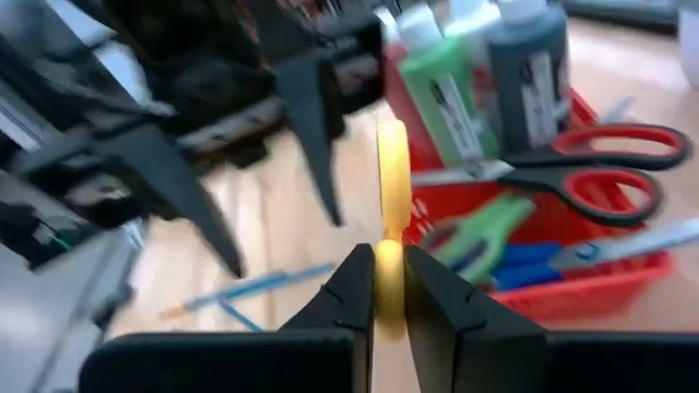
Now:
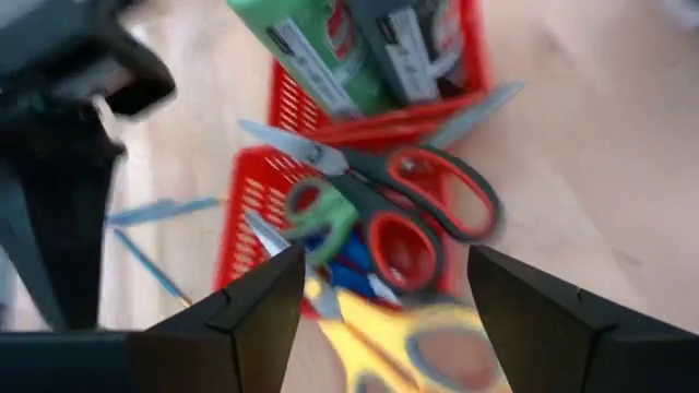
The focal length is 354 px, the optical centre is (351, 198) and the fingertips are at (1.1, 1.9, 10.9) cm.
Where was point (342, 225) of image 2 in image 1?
[499, 234]
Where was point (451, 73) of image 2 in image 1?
[568, 119]
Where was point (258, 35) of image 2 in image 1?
[417, 92]
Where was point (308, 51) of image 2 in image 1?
[457, 101]
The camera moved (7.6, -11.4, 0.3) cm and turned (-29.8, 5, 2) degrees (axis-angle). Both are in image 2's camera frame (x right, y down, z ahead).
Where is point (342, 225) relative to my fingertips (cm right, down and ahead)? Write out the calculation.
Same point in image 1: (499, 234)
Lens distortion: small
Without the rotation = (499, 234) rotated by (29.8, -5, -2) degrees = (473, 37)
Parallax in y = 37 − 225 = -188 px
Pixels from centre = 37 − 198 = -161 px
Depth = (focal length × move down − pixels from centre × move ahead) / parallax = (354 × (-11.4) − (-161) × 0.3) / (-188) = (-4035.6 − (-48.3)) / (-188) = -3987.3 / (-188) = 21.2 cm
Right of the camera = (x − centre x) × depth / focal length = (342 − 351) × 21.2 / 354 = -0.5 cm
Down from the camera = (y − centre y) × depth / focal length = (225 − 198) × 21.2 / 354 = 1.6 cm
Offset = (right, down, depth) − fingertips = (-0.5, 1.6, 21.2) − (1.1, 1.9, 10.9) = (-1.6, -0.3, 10.3) cm
Between the fingers? no
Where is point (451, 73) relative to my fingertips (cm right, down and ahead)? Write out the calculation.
Same point in image 1: (568, 119)
Lens distortion: small
Without the rotation = (568, 119) rotated by (29.8, -5, -2) degrees = (580, -122)
Parallax in y = -122 − 73 = -195 px
Pixels from centre = -122 − 198 = -320 px
Depth = (focal length × move down − pixels from centre × move ahead) / parallax = (354 × (-11.4) − (-320) × 0.3) / (-195) = (-4035.6 − (-96)) / (-195) = -3939.6 / (-195) = 20.2 cm
Right of the camera = (x − centre x) × depth / focal length = (451 − 351) × 20.2 / 354 = 5.7 cm
Down from the camera = (y − centre y) × depth / focal length = (73 − 198) × 20.2 / 354 = -7.1 cm
Offset = (right, down, depth) − fingertips = (5.7, -7.1, 20.2) − (1.1, 1.9, 10.9) = (4.6, -9.0, 9.3) cm
Between the fingers? no
